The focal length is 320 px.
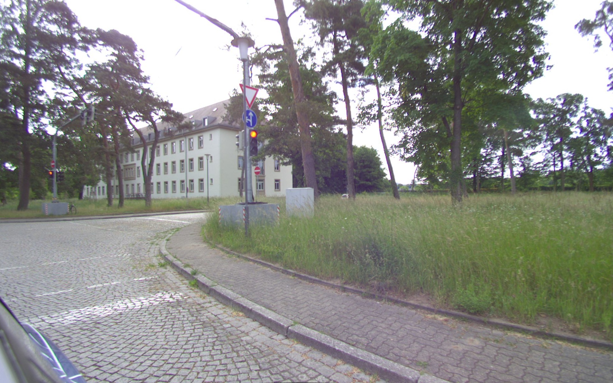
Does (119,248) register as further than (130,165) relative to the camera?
No

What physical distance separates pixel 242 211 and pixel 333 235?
422 cm

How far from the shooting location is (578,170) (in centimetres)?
7943

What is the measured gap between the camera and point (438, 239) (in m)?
4.98

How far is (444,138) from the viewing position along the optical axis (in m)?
17.5

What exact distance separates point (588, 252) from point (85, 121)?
30.2 metres

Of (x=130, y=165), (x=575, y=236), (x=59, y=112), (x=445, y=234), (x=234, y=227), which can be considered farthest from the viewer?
(x=130, y=165)

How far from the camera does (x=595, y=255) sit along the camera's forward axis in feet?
12.3

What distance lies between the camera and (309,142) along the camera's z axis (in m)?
14.5

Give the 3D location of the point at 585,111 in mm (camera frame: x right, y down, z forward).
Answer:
(68469, -18594, 76931)

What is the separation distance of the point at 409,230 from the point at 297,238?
2.92 m

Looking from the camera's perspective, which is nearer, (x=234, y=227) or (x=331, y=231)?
(x=331, y=231)

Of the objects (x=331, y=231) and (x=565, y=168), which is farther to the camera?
(x=565, y=168)

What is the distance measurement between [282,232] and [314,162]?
9311mm

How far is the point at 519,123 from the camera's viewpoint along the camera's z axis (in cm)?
1737

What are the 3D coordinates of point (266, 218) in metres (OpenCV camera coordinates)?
(-1.00, 0.76, 9.01)

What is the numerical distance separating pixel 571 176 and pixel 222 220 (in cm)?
9832

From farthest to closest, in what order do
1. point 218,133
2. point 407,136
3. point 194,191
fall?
point 194,191 → point 218,133 → point 407,136

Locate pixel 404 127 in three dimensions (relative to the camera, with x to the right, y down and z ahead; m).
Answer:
(7.20, -4.30, 22.43)

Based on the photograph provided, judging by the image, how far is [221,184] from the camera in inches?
1938

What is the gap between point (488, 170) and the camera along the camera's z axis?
79155 millimetres

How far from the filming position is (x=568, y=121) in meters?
78.1

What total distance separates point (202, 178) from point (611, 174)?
91.8m
